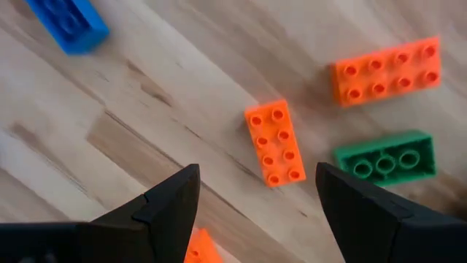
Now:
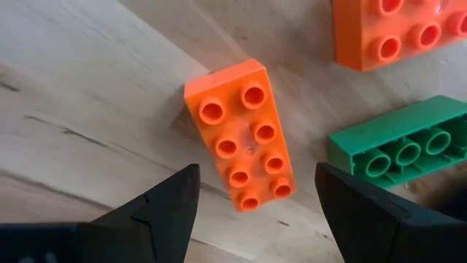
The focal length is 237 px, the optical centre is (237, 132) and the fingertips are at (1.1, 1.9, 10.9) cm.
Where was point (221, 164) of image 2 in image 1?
[259, 151]
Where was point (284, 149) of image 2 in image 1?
[296, 148]
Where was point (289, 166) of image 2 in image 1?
[299, 160]
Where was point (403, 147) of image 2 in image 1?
[381, 158]
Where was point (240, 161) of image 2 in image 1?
[269, 150]
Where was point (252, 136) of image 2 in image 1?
[277, 137]
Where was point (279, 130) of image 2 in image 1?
[293, 135]
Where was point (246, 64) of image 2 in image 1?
[279, 101]
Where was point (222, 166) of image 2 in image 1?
[259, 153]
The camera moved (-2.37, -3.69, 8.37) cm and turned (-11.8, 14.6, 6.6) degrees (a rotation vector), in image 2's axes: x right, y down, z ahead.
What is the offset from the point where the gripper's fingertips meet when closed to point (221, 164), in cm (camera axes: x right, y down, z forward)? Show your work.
Same point in image 1: (259, 151)
Lens distortion: small
With the camera's turn undone = (259, 151) rotated by (11.8, -14.6, -6.6) degrees = (197, 103)
Disparity in y = 103 - 164 = -61 px
Pixels from centre = 103 - 132 = -29 px
Depth = (focal length * move down - pixels from centre * move ahead) / disparity = (237 * (-3.69) - (-29) * 8.37) / (-61) = (-874.53 - (-242.73)) / (-61) = -631.8 / (-61) = 10.4 cm
Right of the camera = (x - centre x) * depth / focal length = (221 - 237) * 10.4 / 237 = -0.7 cm
Down from the camera = (y - centre y) * depth / focal length = (164 - 132) * 10.4 / 237 = 1.4 cm
Offset = (right, down, depth) - fingertips = (-0.7, 1.4, 10.4) - (1.1, 1.9, 10.9) = (-1.8, -0.5, -0.5) cm
Would the fingertips close on that exact spot? yes
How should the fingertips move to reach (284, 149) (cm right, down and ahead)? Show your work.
Same point in image 1: (296, 148)
Lens distortion: small
With the camera's turn undone = (296, 148) rotated by (11.8, -14.6, -6.6) degrees = (233, 96)
Disparity in y = 96 - 149 = -53 px
Pixels from centre = 96 - 132 = -36 px
Depth = (focal length * move down - pixels from centre * move ahead) / disparity = (237 * (-3.69) - (-36) * 8.37) / (-53) = (-874.53 - (-301.32)) / (-53) = -573.21 / (-53) = 10.8 cm
Right of the camera = (x - centre x) * depth / focal length = (284 - 237) * 10.8 / 237 = 2.1 cm
Down from the camera = (y - centre y) * depth / focal length = (149 - 132) * 10.8 / 237 = 0.8 cm
Offset = (right, down, depth) - fingertips = (2.1, 0.8, 10.8) - (1.1, 1.9, 10.9) = (1.0, -1.1, -0.1) cm
Would the fingertips close on that exact spot? maybe
